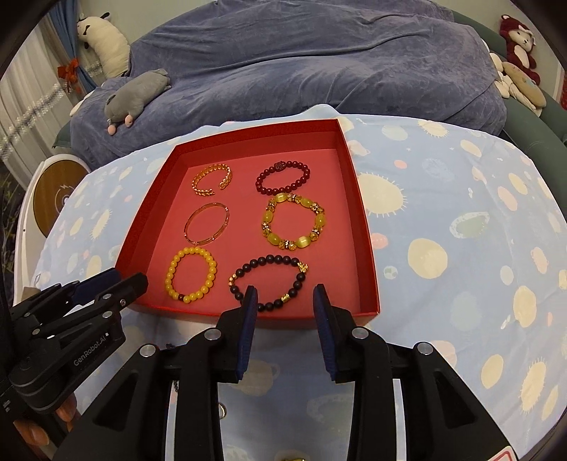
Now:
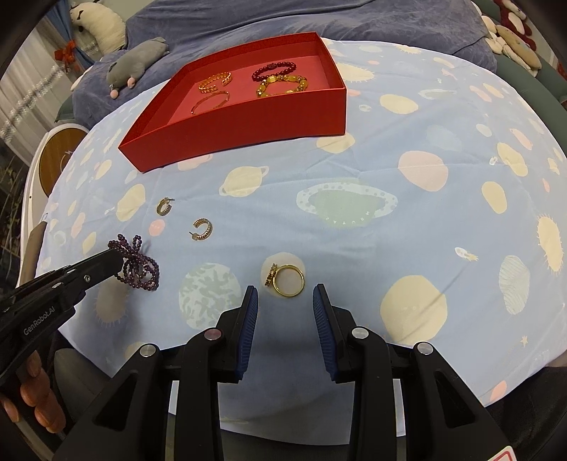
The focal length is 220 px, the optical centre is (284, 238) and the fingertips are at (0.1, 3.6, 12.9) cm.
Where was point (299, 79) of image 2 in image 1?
[315, 208]
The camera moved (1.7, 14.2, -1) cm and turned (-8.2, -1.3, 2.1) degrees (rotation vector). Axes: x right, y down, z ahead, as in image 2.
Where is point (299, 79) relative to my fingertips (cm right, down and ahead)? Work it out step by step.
Match in image 1: (315, 208)
Lens distortion: too large to triangulate
Depth ≈ 23.0 cm
Right of the camera ≈ 1.9 cm
Down from the camera ≈ -20.6 cm
Offset = (right, down, depth) − fingertips = (1.9, -20.6, 23.0) − (0.1, 3.6, 12.9) = (1.8, -24.2, 10.1) cm
Would the fingertips close on that exact spot? no
